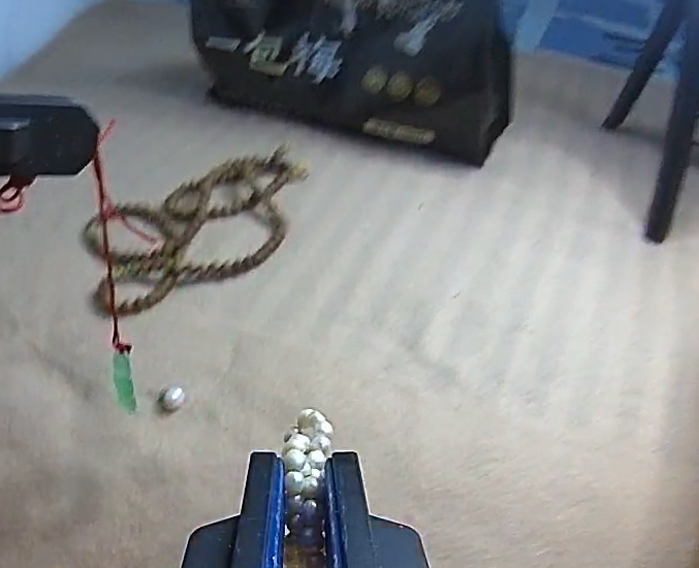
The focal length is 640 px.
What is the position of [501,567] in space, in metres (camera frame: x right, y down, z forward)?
(0.057, 0.103, 0.212)

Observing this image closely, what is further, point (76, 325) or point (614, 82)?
point (614, 82)

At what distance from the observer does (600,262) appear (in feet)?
1.098

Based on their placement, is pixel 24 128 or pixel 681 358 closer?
pixel 24 128

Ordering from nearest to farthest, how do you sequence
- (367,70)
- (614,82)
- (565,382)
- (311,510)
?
(311,510) < (565,382) < (367,70) < (614,82)

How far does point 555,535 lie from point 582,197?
229mm

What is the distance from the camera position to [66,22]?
24.50 inches

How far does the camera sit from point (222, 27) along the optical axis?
43.8 centimetres

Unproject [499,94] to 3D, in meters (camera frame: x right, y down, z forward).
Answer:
(0.099, -0.124, 0.396)

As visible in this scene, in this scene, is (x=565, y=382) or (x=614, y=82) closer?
(x=565, y=382)

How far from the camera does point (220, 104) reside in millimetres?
478

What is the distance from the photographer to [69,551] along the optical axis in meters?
0.217

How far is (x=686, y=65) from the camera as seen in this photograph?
1.056 feet

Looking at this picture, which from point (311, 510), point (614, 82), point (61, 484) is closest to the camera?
point (311, 510)

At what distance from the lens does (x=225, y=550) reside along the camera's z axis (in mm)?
87

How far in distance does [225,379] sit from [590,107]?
36.0cm

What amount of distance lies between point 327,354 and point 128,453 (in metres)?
0.100

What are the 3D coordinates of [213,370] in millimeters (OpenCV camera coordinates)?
(-62, 39, 285)

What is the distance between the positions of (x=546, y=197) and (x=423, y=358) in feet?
0.508

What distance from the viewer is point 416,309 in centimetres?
31.1

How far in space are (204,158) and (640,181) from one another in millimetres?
296

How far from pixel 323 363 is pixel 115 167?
231 mm

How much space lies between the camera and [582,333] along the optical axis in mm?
295
